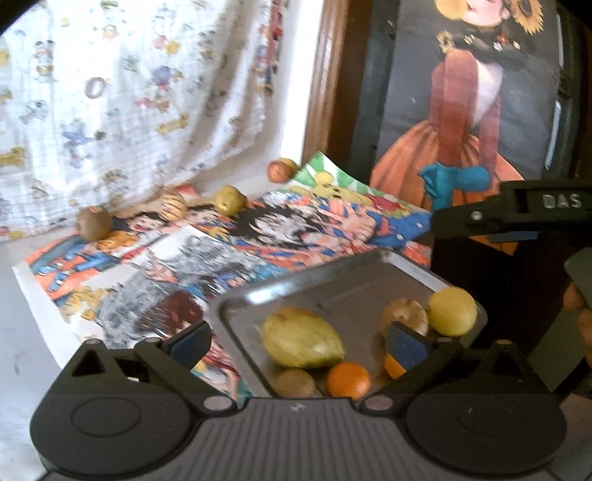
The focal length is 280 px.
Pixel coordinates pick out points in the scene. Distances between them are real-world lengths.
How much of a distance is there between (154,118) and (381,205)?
0.559 metres

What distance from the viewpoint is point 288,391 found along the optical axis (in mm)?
190

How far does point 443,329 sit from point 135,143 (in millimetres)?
514

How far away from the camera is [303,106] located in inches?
28.51

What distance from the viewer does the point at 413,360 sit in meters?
0.102

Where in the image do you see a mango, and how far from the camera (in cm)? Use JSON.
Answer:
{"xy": [302, 337], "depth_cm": 20.5}

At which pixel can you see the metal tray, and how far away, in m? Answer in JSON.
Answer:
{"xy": [237, 300], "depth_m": 0.288}

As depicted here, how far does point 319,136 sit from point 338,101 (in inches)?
5.11

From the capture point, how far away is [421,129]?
2.565ft

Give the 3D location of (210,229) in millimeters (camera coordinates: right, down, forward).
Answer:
(-144, -44, 432)

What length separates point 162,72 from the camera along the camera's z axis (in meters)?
0.343

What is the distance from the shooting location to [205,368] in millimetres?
216

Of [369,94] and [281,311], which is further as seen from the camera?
[369,94]

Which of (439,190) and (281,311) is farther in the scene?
(439,190)

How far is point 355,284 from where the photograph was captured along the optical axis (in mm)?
357

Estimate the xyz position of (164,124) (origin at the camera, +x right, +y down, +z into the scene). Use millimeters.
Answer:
(-235, -232, 399)

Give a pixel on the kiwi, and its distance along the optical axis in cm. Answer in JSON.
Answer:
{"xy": [93, 223], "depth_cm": 33.1}

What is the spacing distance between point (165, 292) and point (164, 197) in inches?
8.35

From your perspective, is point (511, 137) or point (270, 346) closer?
point (270, 346)

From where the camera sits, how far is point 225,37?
40.9 centimetres
